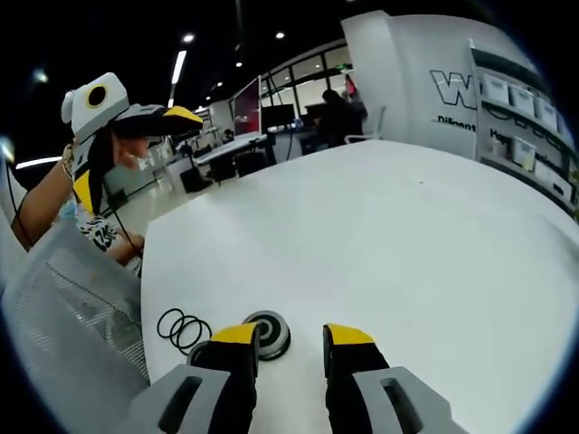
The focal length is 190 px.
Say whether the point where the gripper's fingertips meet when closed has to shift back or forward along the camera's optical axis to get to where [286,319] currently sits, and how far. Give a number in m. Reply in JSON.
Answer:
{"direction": "forward", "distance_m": 0.040}

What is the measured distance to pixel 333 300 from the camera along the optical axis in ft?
0.574

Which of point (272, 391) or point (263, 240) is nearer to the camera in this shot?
point (272, 391)

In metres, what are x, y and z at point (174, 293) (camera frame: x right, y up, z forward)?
(-0.158, -0.084, 0.212)

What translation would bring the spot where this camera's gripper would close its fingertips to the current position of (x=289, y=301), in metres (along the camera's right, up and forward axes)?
(-0.007, -0.010, 0.058)

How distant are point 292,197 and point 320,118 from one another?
6.287 feet

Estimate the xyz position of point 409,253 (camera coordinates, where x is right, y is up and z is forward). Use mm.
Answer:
(145, -28, 203)

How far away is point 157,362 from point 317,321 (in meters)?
0.176

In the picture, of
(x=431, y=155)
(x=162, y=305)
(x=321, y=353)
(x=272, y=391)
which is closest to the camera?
(x=272, y=391)

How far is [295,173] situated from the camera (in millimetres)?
536

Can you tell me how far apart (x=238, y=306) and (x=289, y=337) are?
6.9cm

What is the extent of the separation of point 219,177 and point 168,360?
11.248 ft

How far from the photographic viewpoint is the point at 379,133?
1651 mm

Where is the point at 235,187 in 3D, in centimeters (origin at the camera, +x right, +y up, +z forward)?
(-16.2, 12.4, 52.8)

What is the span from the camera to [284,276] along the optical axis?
21.4 cm

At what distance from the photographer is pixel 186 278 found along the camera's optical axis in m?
0.235

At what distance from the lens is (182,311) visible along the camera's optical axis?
18.6cm

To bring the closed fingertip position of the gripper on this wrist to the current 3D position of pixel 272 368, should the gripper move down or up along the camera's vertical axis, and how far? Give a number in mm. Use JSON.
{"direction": "down", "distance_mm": 50}

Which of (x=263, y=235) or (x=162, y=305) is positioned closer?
(x=162, y=305)

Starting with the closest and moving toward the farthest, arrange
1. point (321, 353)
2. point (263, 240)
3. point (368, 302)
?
point (321, 353) < point (368, 302) < point (263, 240)

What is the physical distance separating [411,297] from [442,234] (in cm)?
13.2

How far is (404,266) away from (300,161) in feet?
1.842

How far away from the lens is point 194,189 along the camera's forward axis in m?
3.080

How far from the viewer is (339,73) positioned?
7.411 feet

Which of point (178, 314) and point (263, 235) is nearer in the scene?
point (178, 314)

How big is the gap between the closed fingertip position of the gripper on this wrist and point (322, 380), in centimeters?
5.7

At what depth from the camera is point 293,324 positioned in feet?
0.526
